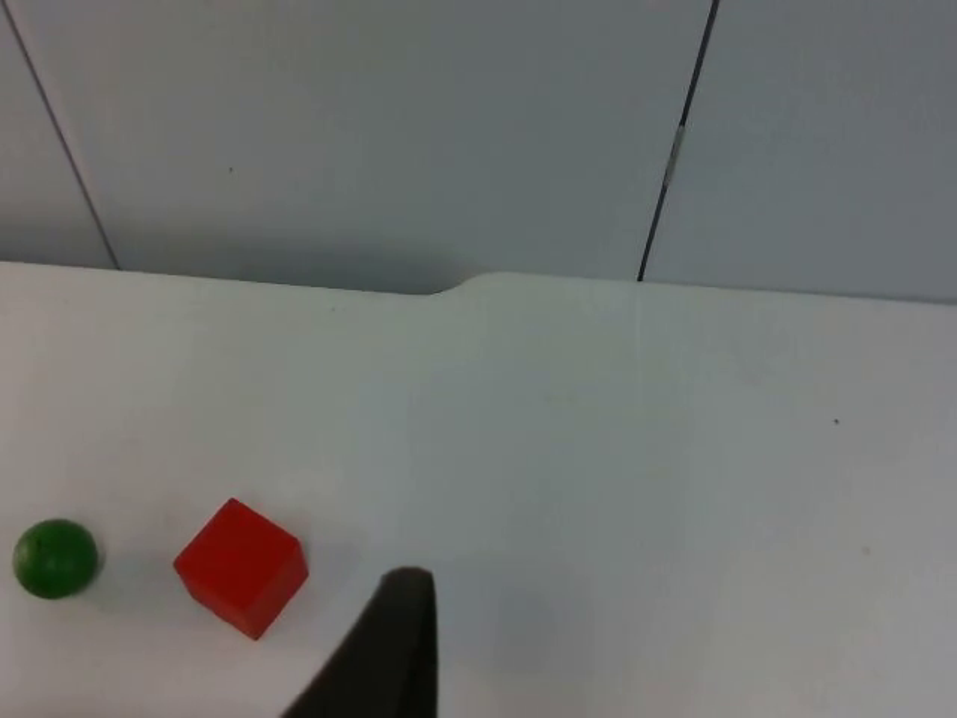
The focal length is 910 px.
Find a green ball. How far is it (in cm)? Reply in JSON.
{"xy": [54, 554], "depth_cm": 49.8}
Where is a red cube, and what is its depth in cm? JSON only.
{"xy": [241, 567], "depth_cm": 48.6}
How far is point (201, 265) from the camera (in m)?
0.693
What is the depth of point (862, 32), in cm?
48.8
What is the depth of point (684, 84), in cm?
52.3
